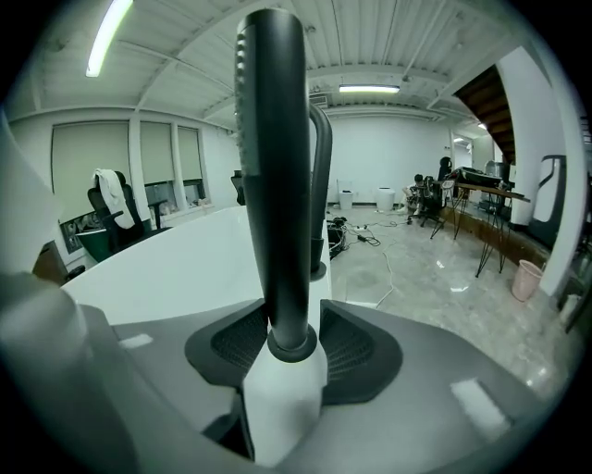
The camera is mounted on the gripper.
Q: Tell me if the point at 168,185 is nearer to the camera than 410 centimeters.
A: yes
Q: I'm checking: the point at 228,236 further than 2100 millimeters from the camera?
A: no
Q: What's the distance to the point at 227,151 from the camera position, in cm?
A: 365.1 centimeters.
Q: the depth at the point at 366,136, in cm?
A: 290.7 centimeters.
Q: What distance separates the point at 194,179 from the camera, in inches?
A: 119.4 inches, roughly.
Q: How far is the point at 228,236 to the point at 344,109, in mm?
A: About 3782 millimeters.
